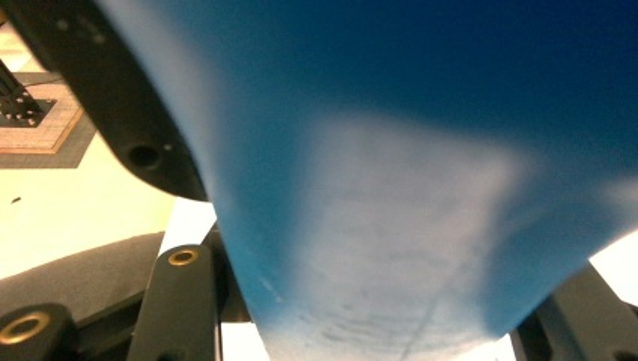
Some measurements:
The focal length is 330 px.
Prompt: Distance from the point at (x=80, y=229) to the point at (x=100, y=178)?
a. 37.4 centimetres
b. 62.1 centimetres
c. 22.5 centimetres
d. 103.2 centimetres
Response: c

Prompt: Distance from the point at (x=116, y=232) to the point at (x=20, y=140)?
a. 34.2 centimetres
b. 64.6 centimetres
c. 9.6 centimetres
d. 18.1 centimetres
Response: b

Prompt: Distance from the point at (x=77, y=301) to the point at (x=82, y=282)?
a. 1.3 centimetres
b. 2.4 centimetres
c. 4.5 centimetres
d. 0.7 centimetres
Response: b

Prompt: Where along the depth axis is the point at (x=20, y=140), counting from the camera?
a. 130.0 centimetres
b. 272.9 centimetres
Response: a

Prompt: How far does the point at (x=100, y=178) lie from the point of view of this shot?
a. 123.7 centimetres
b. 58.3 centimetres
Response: a

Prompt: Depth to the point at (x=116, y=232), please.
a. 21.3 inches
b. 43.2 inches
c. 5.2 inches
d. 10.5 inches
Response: b

